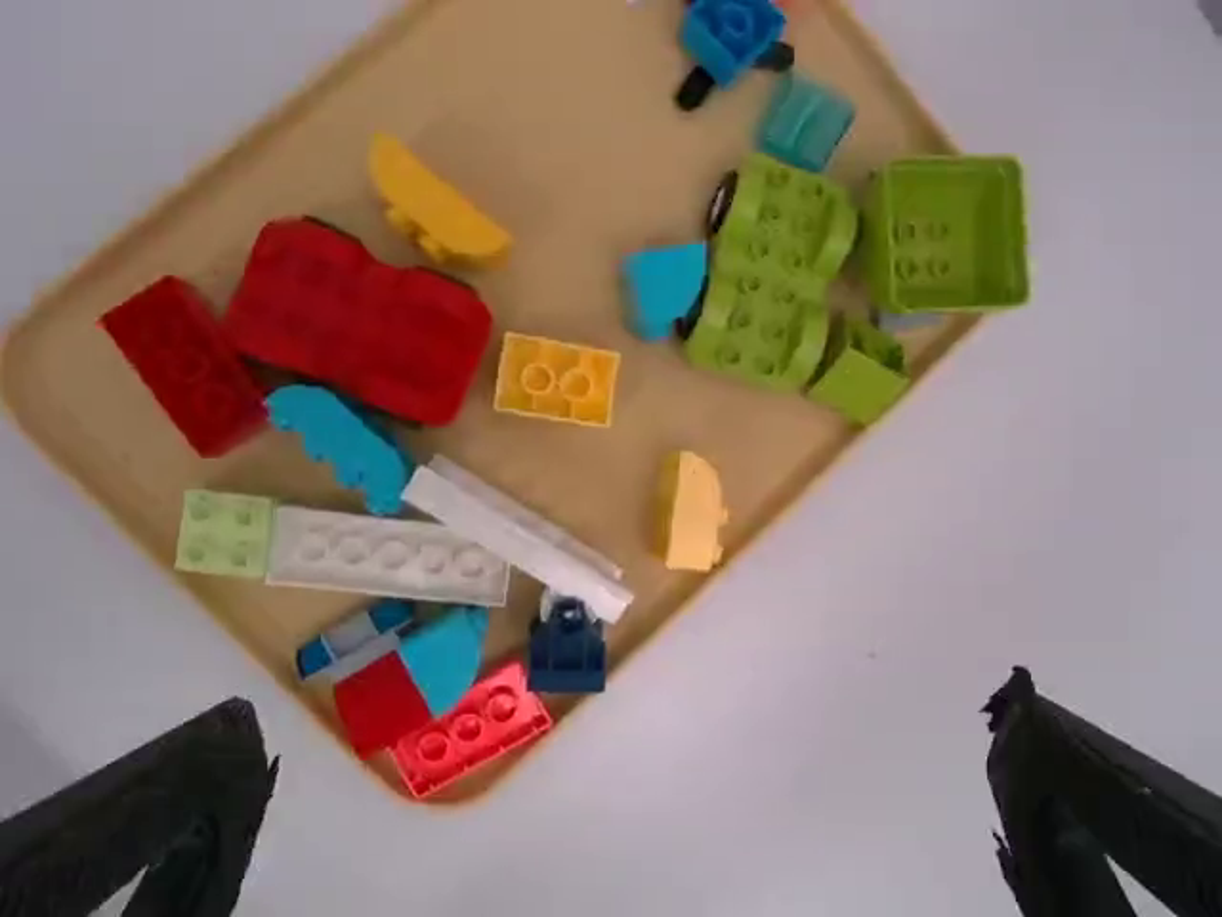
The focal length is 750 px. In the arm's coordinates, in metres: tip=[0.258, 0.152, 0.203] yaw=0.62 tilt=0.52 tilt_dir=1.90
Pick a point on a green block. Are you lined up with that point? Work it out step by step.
Green block: at (226, 526)
Spot straight below the gripper: (548, 574)
Error right in the image ≈ -0.124 m
Error up in the image ≈ 0.019 m
Image right, in the arm's axes = (cos(yaw), sin(yaw)) = (cos(0.62), sin(0.62)) = (0.814, 0.581)
Image up, in the arm's axes = (-sin(yaw), cos(yaw)) = (-0.581, 0.814)
Move = error right × image right + error up × image up = -0.124 × (0.814, 0.581) + 0.019 × (-0.581, 0.814) = (-0.112, -0.057) m
Goal = tip + move = (0.258, 0.152) + (-0.112, -0.057) = (0.146, 0.095) m
Distance to move = √((-0.112)² + (-0.057)²) = 0.126 m
Lined up (within 0.02 m)? 0.126 ≥ 0.02, so no
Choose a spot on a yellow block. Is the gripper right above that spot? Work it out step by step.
Yellow block: at (430, 211)
Spot straight below the gripper: (548, 574)
Error right in the image ≈ -0.046 m
Error up in the image ≈ 0.140 m
Image right, in the arm's axes = (cos(yaw), sin(yaw)) = (cos(0.62), sin(0.62)) = (0.814, 0.581)
Image up, in the arm's axes = (-sin(yaw), cos(yaw)) = (-0.581, 0.814)
Move = error right × image right + error up × image up = -0.046 × (0.814, 0.581) + 0.140 × (-0.581, 0.814) = (-0.119, 0.087) m
Goal = tip + move = (0.258, 0.152) + (-0.119, 0.087) = (0.139, 0.239) m
Distance to move = √((-0.119)² + 0.087²) = 0.147 m
Lined up (within 0.02 m)? 0.147 ≥ 0.02, so no
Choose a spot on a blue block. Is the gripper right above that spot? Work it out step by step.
Blue block: at (722, 33)
Spot straight below the gripper: (548, 574)
Error right in the image ≈ 0.073 m
Error up in the image ≈ 0.224 m
Image right, in the arm's axes = (cos(yaw), sin(yaw)) = (cos(0.62), sin(0.62)) = (0.814, 0.581)
Image up, in the arm's axes = (-sin(yaw), cos(yaw)) = (-0.581, 0.814)
Move = error right × image right + error up × image up = 0.073 × (0.814, 0.581) + 0.224 × (-0.581, 0.814) = (-0.071, 0.225) m
Goal = tip + move = (0.258, 0.152) + (-0.071, 0.225) = (0.187, 0.377) m
Distance to move = √((-0.071)² + 0.225²) = 0.236 m
Lined up (within 0.02 m)? 0.236 ≥ 0.02, so no
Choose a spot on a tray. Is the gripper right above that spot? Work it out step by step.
Tray: at (537, 104)
Spot straight below the gripper: (548, 574)
Error right in the image ≈ -0.004 m
Error up in the image ≈ 0.201 m
Image right, in the arm's axes = (cos(yaw), sin(yaw)) = (cos(0.62), sin(0.62)) = (0.814, 0.581)
Image up, in the arm's axes = (-sin(yaw), cos(yaw)) = (-0.581, 0.814)
Move = error right × image right + error up × image up = -0.004 × (0.814, 0.581) + 0.201 × (-0.581, 0.814) = (-0.120, 0.161) m
Goal = tip + move = (0.258, 0.152) + (-0.120, 0.161) = (0.138, 0.313) m
Distance to move = √((-0.120)² + 0.161²) = 0.201 m
Lined up (within 0.02 m)? 0.201 ≥ 0.02, so no
